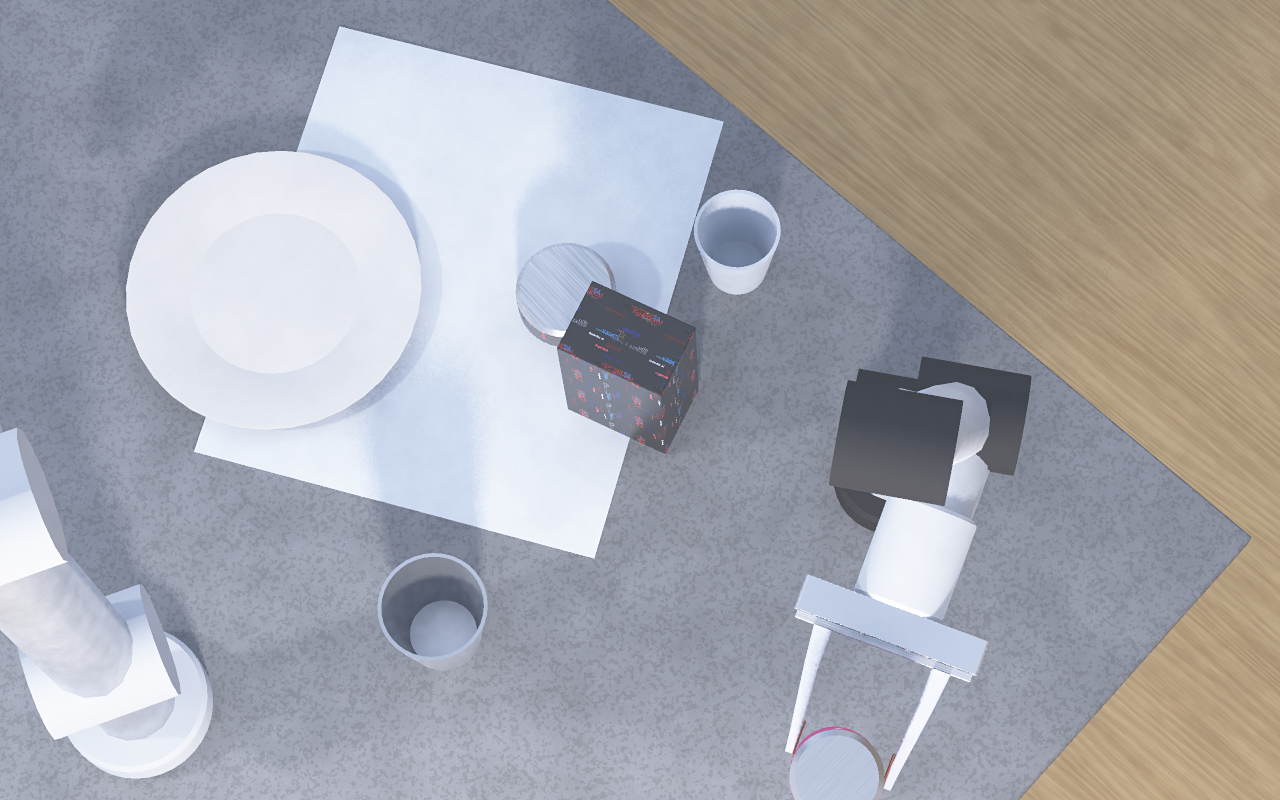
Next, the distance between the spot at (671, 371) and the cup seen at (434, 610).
0.30 m
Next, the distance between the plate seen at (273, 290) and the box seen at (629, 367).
0.37 m
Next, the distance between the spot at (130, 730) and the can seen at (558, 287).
0.51 m
